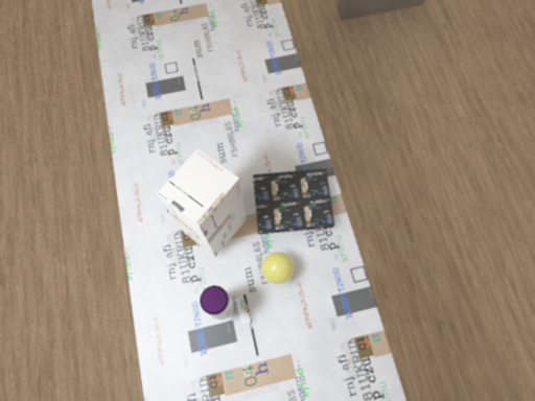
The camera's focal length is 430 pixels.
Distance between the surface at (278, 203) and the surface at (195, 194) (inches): 11
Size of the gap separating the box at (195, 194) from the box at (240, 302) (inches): 4
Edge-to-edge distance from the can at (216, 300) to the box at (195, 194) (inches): 3
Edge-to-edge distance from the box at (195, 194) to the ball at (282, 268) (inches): 4
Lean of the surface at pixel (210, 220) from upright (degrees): 1
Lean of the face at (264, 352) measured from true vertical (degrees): 90
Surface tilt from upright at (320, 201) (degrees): 90
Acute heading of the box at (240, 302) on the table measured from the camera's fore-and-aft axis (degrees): 18
